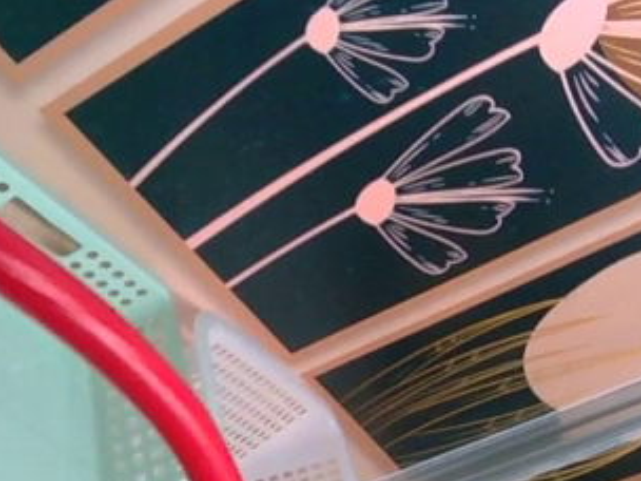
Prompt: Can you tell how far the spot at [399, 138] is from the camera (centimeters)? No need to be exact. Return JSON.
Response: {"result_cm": 59}

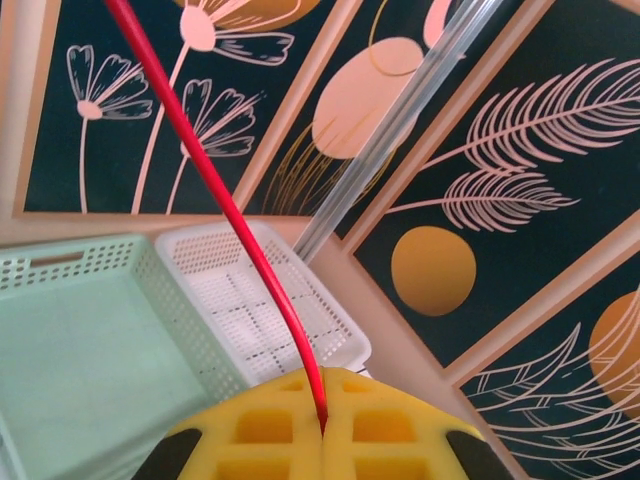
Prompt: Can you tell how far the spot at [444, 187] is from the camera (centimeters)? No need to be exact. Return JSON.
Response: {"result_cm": 75}

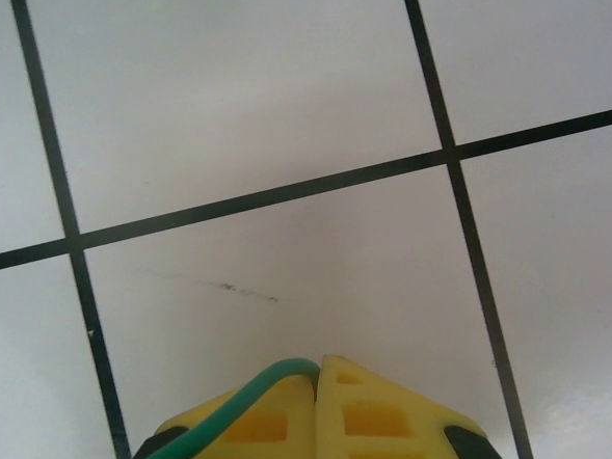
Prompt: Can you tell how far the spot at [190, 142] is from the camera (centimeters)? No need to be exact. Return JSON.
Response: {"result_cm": 11}

